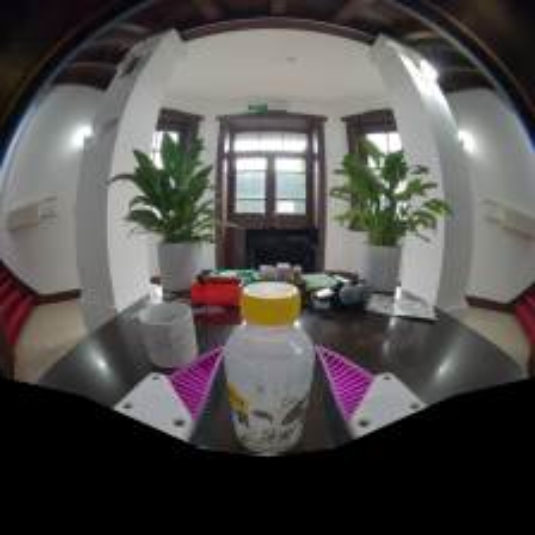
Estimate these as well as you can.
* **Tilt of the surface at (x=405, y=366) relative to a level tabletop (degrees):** 0
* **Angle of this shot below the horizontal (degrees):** 12
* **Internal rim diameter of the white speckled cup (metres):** 0.087
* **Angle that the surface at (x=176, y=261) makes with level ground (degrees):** 85
